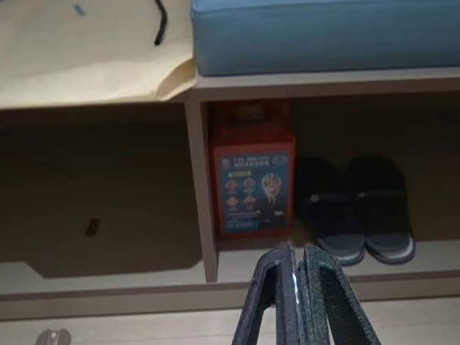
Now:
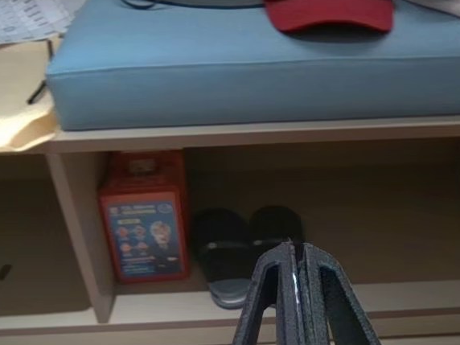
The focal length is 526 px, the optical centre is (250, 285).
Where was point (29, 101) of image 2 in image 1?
[156, 42]
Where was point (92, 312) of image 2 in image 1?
[200, 270]
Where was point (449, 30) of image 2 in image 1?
out of view
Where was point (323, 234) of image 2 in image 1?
[425, 189]
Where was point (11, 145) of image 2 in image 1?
[157, 93]
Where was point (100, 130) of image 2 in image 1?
[243, 76]
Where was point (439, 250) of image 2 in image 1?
out of view
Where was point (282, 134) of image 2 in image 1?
[443, 81]
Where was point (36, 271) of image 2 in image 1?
[128, 226]
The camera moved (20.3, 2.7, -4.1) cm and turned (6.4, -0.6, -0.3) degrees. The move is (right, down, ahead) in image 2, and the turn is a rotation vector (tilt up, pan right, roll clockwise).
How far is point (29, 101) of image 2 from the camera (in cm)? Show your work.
Same point in image 1: (156, 42)
Lens distortion: small
Corrected for the turn = (156, 42) rotated by (-6.4, 0.6, 0.3) degrees = (167, 110)
Parallax in x = 167 - 29 = 138 px
Pixels from centre = 167 - 250 = -83 px
Depth = (focal length · move right - pixels from centre · move ahead) / parallax = (526 · 20.3 - (-83) · (-4.1)) / 138 = (10677.8 - 340.3) / 138 = 10337.5 / 138 = 74.9 cm
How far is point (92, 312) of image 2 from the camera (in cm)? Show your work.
Same point in image 1: (200, 270)
Lens distortion: small
Corrected for the turn = (200, 270) rotated by (-6.4, 0.6, 0.3) degrees = (205, 329)
Parallax in x = 205 - 92 = 113 px
Pixels from centre = 205 - 250 = -45 px
Depth = (focal length · move right - pixels from centre · move ahead) / parallax = (526 · 20.3 - (-45) · (-4.1)) / 113 = (10677.8 - 184.5) / 113 = 10493.3 / 113 = 92.9 cm
